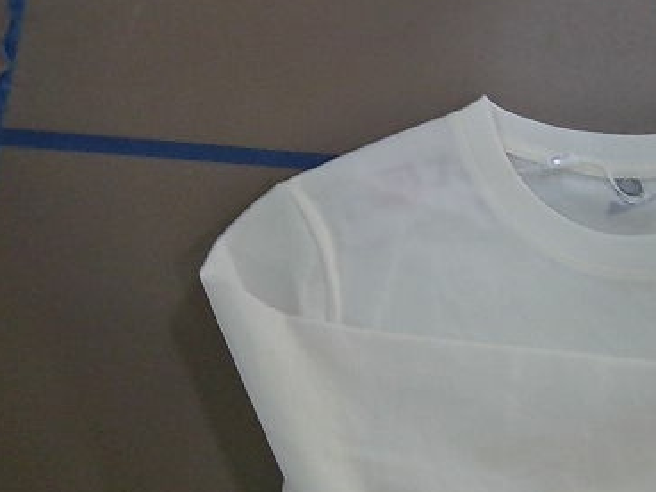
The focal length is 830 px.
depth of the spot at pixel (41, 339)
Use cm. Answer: Approximately 42.6 cm.
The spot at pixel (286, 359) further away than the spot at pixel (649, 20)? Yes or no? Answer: no
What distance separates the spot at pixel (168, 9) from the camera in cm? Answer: Roughly 48.1 cm from the viewpoint.
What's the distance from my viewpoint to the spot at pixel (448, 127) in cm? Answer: That's 47.2 cm.
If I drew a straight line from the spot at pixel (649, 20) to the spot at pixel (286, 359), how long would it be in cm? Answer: Around 31.3 cm.
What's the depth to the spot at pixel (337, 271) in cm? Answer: I'd estimate 44.5 cm.
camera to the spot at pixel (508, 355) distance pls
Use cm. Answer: About 44.1 cm.
